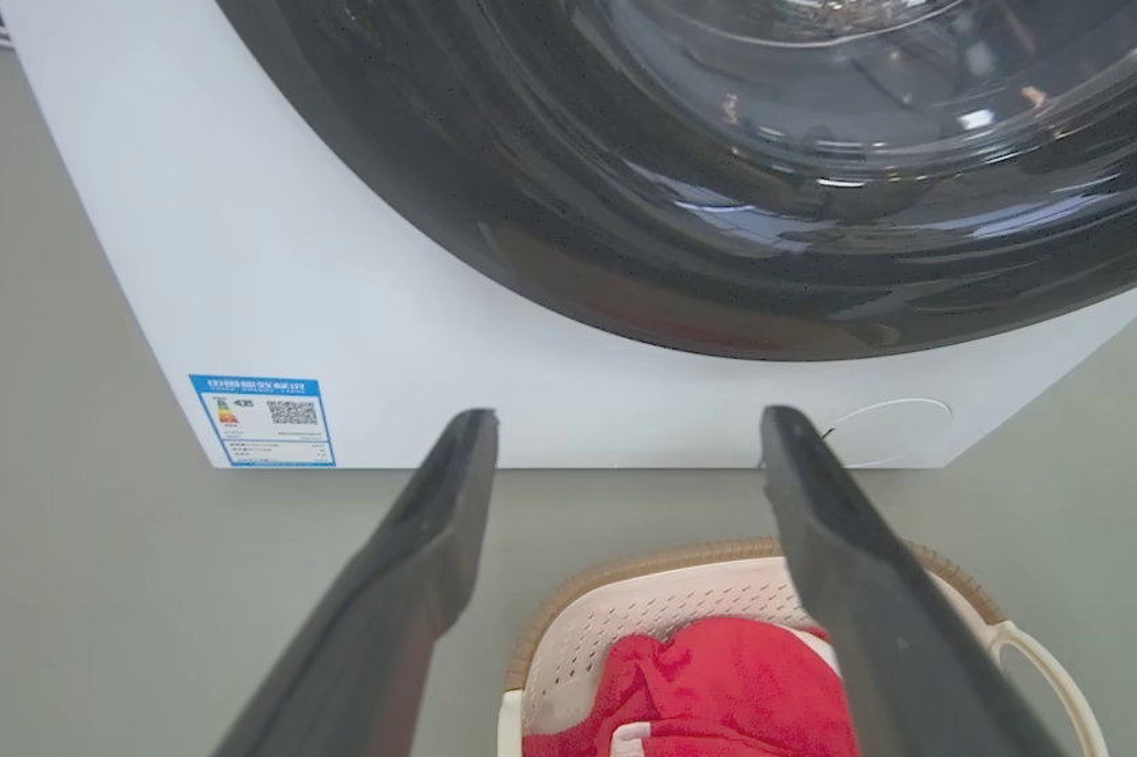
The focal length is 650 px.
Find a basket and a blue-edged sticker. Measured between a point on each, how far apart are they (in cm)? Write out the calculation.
Basket: pixel (637, 595), depth: about 35.7 cm
Blue-edged sticker: pixel (264, 412), depth: about 36.5 cm
Offset across the image: about 23.2 cm
Depth offset = 36.5 - 35.7 = 0.8 cm
Distance = sqrt(offset across the image^2 + depth offset^2) = sqrt(23.2^2 + 0.8^2) = 23.2 cm
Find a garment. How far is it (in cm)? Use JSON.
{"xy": [710, 750], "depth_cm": 32.5}
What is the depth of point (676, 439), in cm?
45.6
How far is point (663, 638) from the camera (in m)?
0.390
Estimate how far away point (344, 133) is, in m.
0.210
